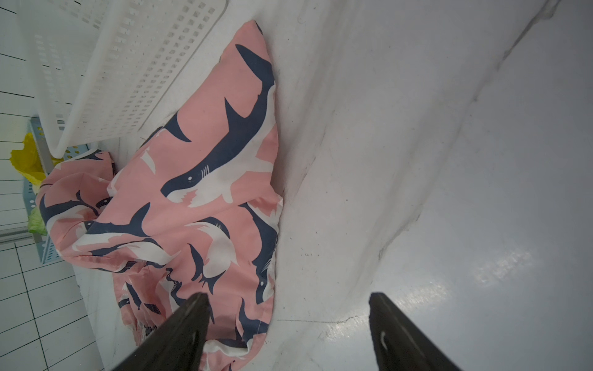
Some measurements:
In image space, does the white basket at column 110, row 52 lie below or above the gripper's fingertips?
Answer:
above
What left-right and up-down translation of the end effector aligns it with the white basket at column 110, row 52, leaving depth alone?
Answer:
left 18.0 cm / up 10.6 cm
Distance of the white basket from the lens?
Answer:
20.3 cm
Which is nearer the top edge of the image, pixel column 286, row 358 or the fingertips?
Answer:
the fingertips
